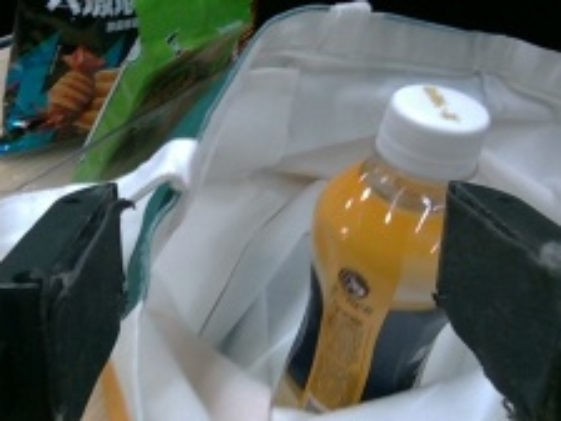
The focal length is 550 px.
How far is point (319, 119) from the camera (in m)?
0.333
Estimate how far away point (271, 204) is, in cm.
36.2
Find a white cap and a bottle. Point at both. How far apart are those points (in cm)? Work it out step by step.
White cap: at (434, 124), depth ≈ 15.3 cm
Bottle: at (374, 319), depth ≈ 17.9 cm
Difference across the image ≈ 6.3 cm
Depth difference = 17.9 − 15.3 = 2.6 cm
Straight-line distance = √(difference across the image² + depth difference²) = √(6.3² + 2.6²) = 6.8 cm
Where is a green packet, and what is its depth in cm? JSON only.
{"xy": [194, 18], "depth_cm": 30.5}
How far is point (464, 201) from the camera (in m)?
0.096
